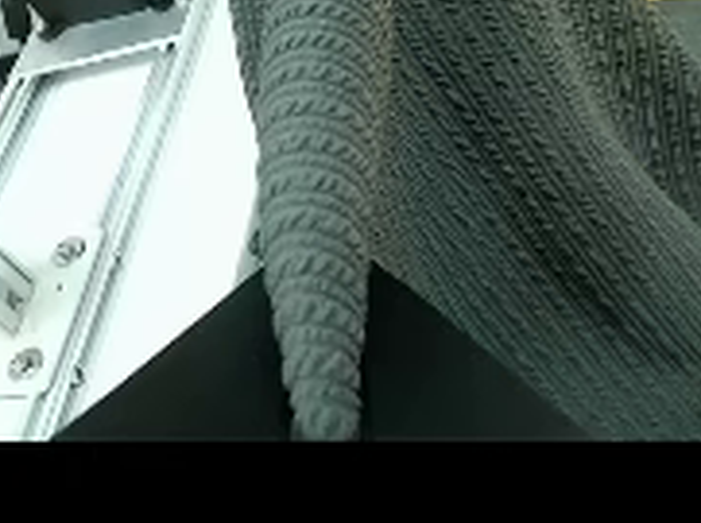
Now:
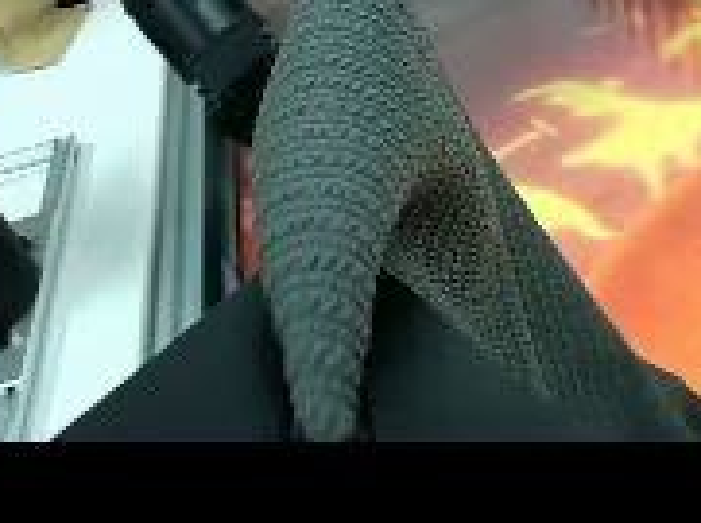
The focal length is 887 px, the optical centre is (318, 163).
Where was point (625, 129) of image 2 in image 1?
out of view
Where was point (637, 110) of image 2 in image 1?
out of view
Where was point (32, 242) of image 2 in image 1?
out of view
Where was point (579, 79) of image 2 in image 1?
out of view
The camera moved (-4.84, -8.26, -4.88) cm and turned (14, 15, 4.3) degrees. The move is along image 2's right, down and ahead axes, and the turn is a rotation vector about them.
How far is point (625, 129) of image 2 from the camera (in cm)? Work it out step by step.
In image 1: out of view, so can't triangulate
Depth ~ 68.5 cm
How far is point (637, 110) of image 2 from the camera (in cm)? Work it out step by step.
In image 1: out of view, so can't triangulate
Depth ~ 69.9 cm
